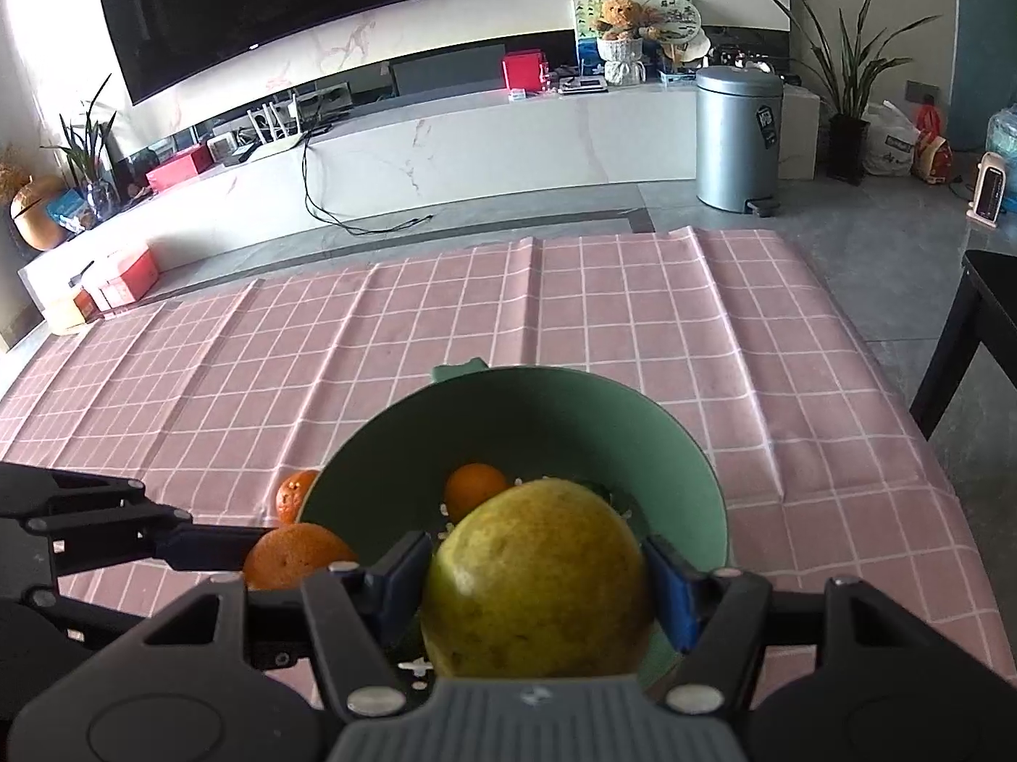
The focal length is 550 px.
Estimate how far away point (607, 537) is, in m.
0.12
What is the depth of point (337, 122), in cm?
163.3
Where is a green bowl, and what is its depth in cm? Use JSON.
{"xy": [531, 422], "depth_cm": 31.2}
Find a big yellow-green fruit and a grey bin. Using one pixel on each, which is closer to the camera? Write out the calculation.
Big yellow-green fruit: at (539, 586), depth ~ 10.6 cm
Grey bin: at (740, 103), depth ~ 117.7 cm
Depths: 10.6 < 117.7
Answer: big yellow-green fruit
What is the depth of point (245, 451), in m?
0.40
